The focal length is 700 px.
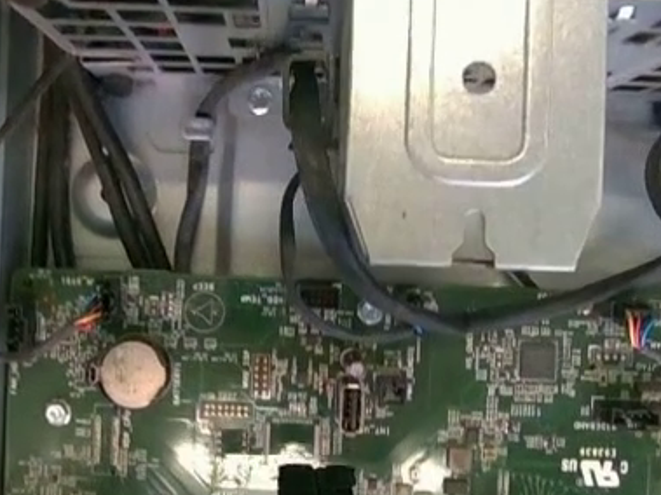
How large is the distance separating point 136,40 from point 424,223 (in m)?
0.095

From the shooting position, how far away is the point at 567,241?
133mm

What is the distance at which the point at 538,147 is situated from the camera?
0.433ft

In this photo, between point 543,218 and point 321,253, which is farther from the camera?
point 321,253

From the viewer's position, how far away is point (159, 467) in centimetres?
21.0

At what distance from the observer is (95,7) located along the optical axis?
14.9cm

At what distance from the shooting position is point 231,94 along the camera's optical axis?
22.0 centimetres

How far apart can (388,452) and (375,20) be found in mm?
136

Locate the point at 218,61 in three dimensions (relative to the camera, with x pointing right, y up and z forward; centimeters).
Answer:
(-3.2, 5.4, 19.7)

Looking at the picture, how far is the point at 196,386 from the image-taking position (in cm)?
21.0

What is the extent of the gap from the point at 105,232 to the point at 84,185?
0.017m

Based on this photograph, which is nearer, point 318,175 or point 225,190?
point 318,175

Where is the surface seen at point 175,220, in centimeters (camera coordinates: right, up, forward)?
(-5.1, 0.9, 22.4)

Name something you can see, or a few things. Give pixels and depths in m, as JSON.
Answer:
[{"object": "coin battery", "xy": [135, 370], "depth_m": 0.203}, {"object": "metal drive cage", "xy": [470, 115], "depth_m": 0.131}]

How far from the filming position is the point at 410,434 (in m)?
0.215

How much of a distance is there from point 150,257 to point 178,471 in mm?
67

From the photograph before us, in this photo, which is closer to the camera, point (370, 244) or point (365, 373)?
point (370, 244)

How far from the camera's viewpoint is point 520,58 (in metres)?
0.132
